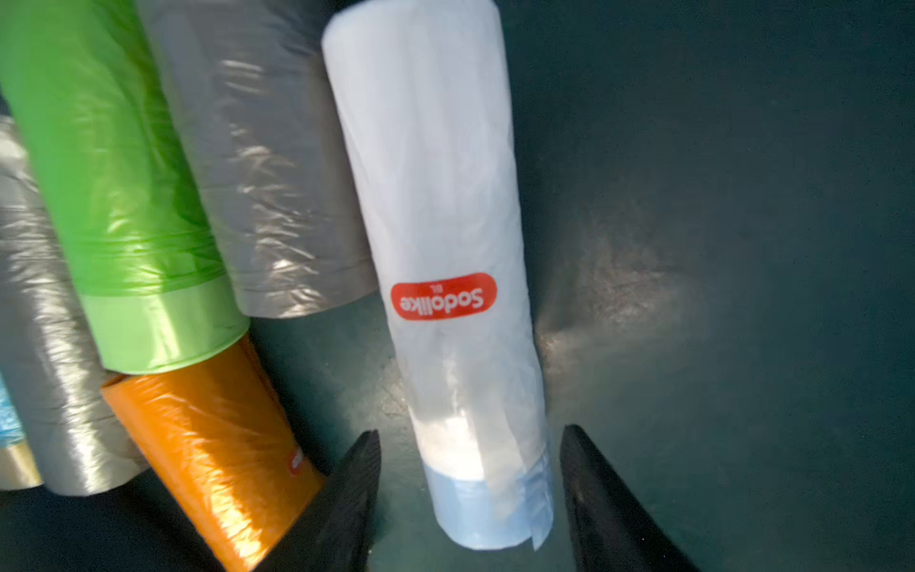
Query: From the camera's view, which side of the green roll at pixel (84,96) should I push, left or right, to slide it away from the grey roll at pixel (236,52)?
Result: right
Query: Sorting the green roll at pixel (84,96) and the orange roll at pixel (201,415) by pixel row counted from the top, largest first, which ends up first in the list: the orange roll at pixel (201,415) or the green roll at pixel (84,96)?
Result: the orange roll
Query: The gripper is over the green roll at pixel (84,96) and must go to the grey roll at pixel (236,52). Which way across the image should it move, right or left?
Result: right
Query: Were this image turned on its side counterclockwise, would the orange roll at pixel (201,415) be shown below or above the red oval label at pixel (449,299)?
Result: below
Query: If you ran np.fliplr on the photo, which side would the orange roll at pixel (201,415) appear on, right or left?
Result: right
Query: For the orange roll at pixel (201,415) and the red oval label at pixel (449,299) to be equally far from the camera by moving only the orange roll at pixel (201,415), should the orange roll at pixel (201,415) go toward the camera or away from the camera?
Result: toward the camera
